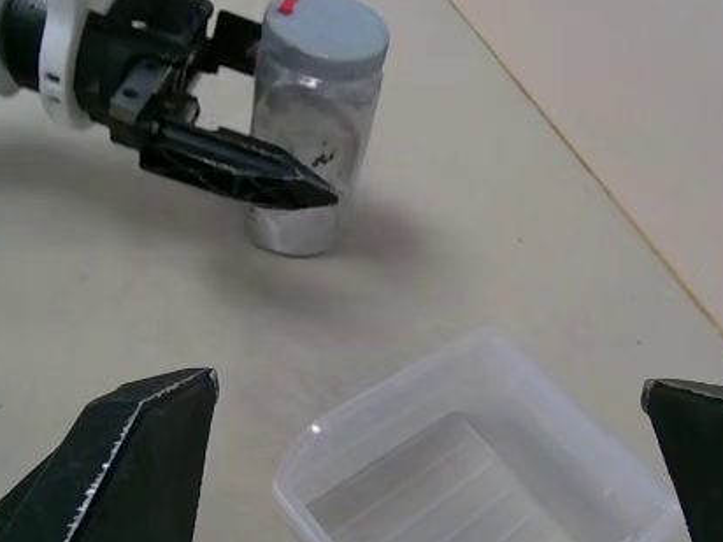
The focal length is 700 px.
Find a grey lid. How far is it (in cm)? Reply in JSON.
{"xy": [323, 34], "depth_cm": 26.7}
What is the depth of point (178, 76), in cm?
27.2
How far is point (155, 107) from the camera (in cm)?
26.0
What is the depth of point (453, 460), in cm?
28.4
